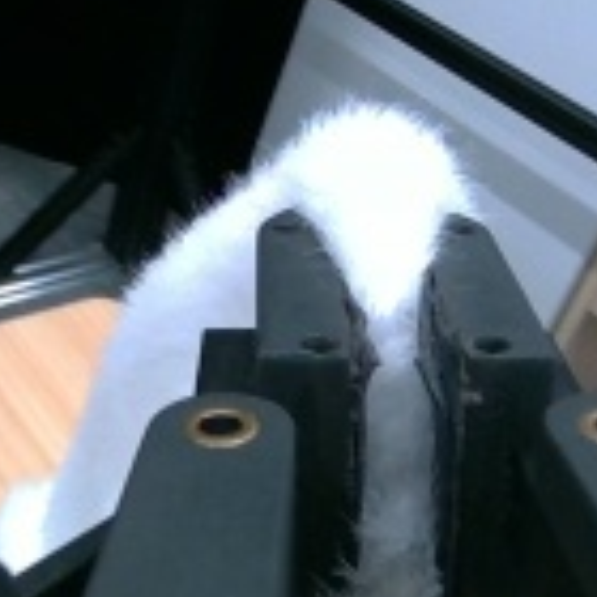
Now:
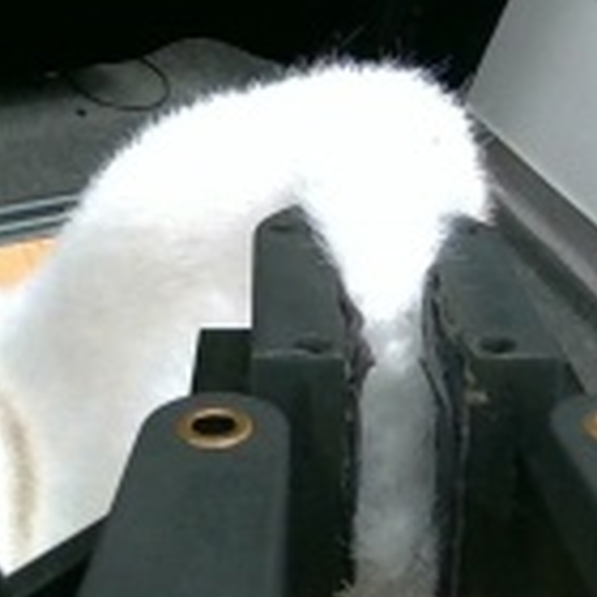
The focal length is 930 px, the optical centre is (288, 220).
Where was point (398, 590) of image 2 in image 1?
moved
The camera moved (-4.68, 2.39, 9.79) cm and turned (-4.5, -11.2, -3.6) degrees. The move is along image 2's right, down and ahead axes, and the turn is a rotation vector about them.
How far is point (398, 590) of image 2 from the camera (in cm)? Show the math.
In image 1: it moved, so can't triangulate
Depth ~ 8.8 cm
